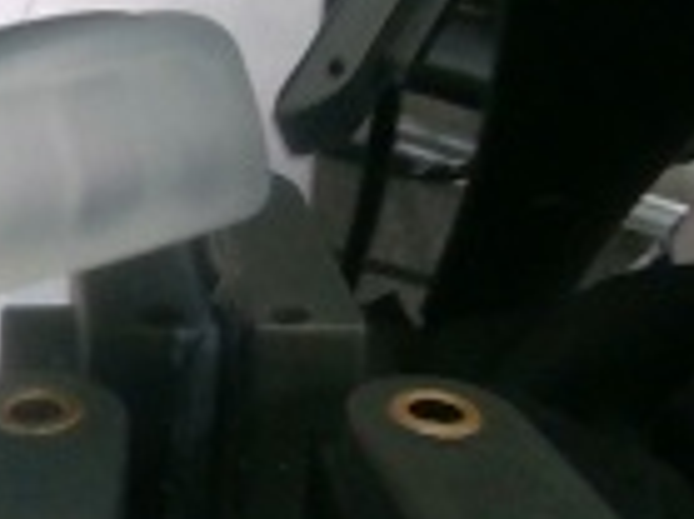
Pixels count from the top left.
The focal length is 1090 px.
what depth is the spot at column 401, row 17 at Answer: It's about 18.3 centimetres away.
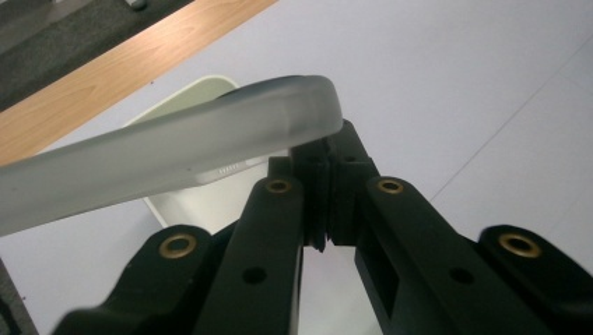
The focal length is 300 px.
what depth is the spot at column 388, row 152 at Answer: It's about 30.6 centimetres away.
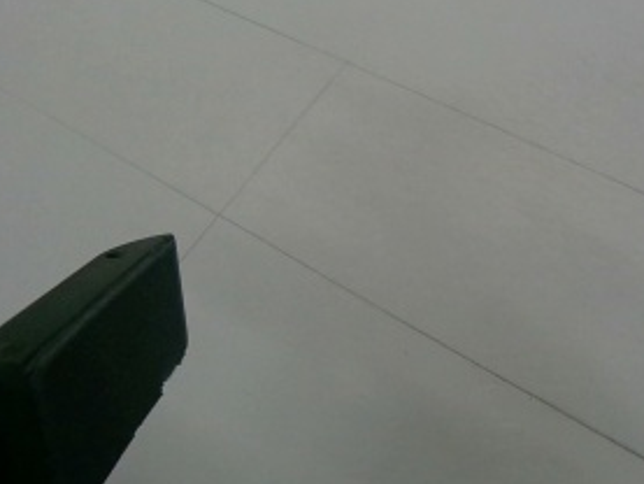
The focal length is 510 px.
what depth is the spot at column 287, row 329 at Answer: It's about 18.4 centimetres away.
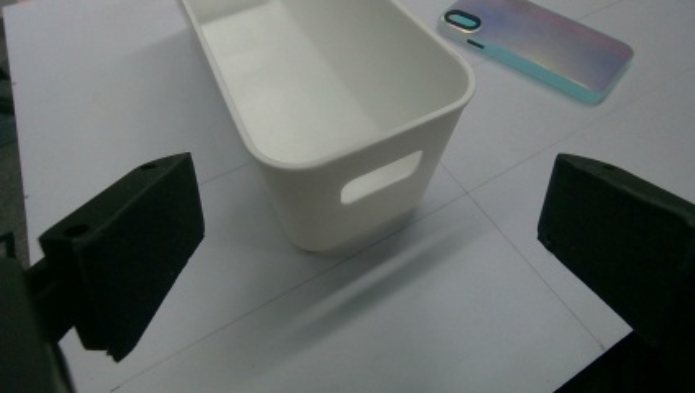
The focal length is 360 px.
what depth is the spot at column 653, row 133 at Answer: It's about 25.0 centimetres away.
